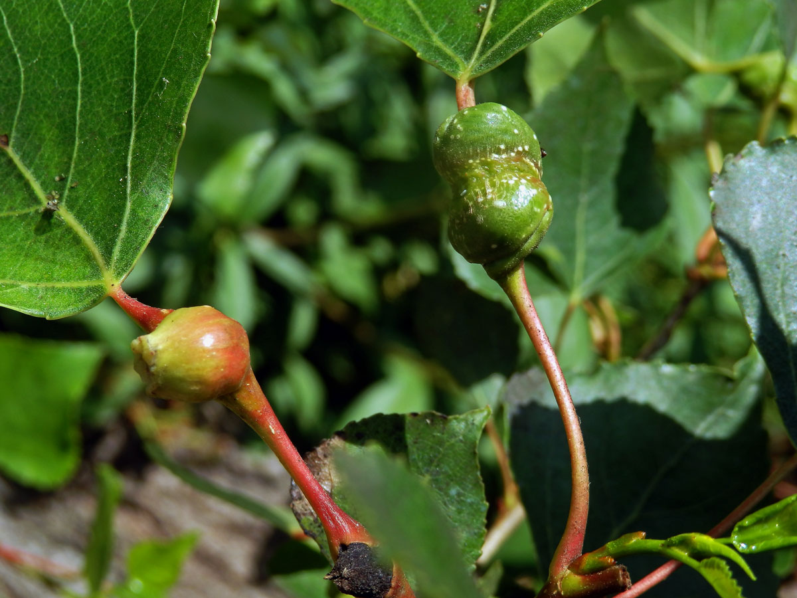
Estimate the distance from the camera to the red stem segment at x=567, y=418. -> 11.5 centimetres
Actual length of the green gall at x=493, y=187, please. -> 1.8 centimetres
Which is nearer to us in this shot, the red-tinged gall at x=194, y=355 or the green leaf at x=586, y=175? -> The red-tinged gall
Tell me how wide the shaded leaf at x=639, y=448 is. -> 3.3 centimetres
